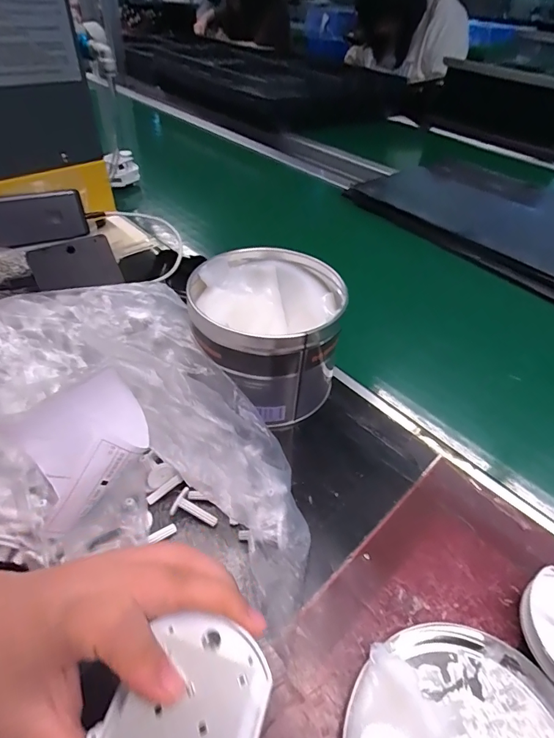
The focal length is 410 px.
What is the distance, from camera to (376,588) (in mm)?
264

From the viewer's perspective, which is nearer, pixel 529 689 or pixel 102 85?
pixel 529 689

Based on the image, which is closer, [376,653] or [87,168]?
[376,653]

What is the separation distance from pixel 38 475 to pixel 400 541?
9.85 inches

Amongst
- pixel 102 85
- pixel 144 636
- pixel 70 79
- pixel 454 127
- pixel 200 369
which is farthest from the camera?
pixel 102 85

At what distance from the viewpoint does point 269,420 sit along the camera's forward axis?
13.62 inches

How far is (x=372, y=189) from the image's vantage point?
726 millimetres

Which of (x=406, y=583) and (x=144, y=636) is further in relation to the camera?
(x=406, y=583)

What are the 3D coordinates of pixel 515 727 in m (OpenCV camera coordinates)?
(0.127, 0.192, 0.219)

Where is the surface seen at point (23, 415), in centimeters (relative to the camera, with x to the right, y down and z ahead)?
(-16.3, 3.0, 26.3)

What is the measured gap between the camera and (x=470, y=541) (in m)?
0.290

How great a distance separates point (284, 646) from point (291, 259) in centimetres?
29.2

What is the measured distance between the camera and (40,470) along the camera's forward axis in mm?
271

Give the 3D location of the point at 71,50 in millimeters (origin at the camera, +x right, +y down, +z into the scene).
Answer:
(-221, -343, 441)

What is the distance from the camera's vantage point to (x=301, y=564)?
0.252 m

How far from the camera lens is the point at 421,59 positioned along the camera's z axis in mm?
1411

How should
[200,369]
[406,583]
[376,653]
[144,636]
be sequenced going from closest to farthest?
1. [144,636]
2. [376,653]
3. [406,583]
4. [200,369]

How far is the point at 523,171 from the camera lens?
108.6cm

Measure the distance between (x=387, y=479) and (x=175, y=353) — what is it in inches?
7.69

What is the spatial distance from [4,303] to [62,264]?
0.089 m

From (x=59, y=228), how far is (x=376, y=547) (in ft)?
1.487

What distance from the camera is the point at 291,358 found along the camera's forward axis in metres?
0.302

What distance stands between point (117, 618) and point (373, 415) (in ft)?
0.899
